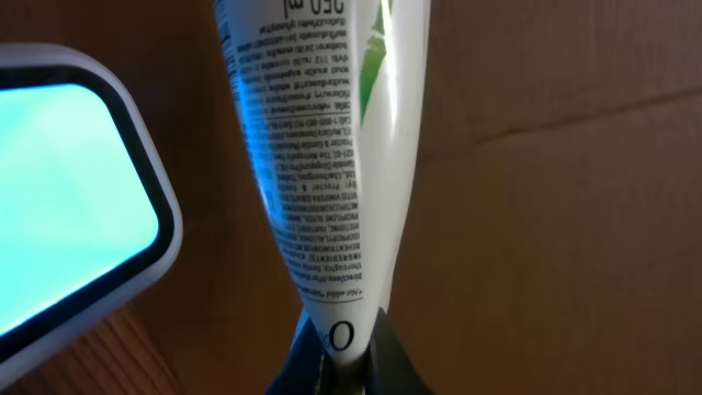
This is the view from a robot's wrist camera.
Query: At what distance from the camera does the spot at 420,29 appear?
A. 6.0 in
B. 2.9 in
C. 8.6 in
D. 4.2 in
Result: B. 2.9 in
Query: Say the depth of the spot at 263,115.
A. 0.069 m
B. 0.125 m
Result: A. 0.069 m
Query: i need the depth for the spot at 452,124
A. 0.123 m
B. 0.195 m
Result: B. 0.195 m
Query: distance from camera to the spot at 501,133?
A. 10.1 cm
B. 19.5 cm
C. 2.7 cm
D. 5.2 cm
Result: B. 19.5 cm
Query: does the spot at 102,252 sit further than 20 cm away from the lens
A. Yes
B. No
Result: B. No
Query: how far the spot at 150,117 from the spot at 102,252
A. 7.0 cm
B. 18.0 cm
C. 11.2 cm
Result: C. 11.2 cm
